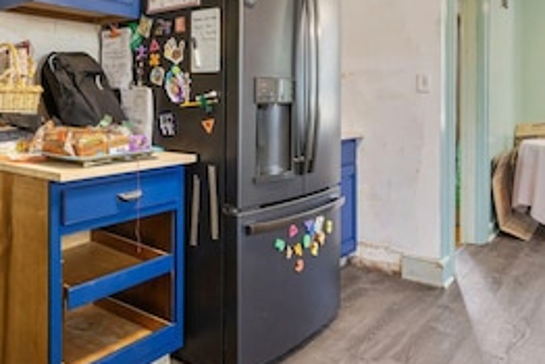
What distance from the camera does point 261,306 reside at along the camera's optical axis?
2182 millimetres

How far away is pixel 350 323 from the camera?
2810 millimetres

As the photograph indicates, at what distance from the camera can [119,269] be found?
195 centimetres

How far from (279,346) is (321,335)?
0.38 metres

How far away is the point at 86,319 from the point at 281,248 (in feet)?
2.87

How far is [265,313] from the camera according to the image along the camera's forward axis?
2208mm

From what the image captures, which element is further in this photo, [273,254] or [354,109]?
[354,109]

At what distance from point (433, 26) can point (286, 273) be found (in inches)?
72.0

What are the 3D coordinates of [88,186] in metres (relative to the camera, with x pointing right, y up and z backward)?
(-0.64, -0.01, -1.66)

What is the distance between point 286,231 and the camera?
2255 mm

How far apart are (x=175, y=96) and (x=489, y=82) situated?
10.3 feet

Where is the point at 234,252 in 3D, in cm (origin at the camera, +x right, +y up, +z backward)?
(-18, -26, -205)

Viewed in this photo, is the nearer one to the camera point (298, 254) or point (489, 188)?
point (298, 254)

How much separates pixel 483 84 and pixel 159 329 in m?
3.21

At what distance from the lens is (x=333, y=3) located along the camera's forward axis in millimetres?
2443

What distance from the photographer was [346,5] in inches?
135

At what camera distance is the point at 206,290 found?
2.13 metres

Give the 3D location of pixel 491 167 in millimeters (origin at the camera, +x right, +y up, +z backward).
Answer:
(1756, 175, -4665)

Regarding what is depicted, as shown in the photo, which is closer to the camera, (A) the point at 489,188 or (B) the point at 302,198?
(B) the point at 302,198

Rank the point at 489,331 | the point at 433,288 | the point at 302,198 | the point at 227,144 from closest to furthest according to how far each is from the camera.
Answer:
the point at 227,144
the point at 302,198
the point at 489,331
the point at 433,288

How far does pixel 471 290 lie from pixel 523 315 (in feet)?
1.15

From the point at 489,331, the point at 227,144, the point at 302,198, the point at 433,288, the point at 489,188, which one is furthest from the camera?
the point at 489,188

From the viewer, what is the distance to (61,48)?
6.92 feet
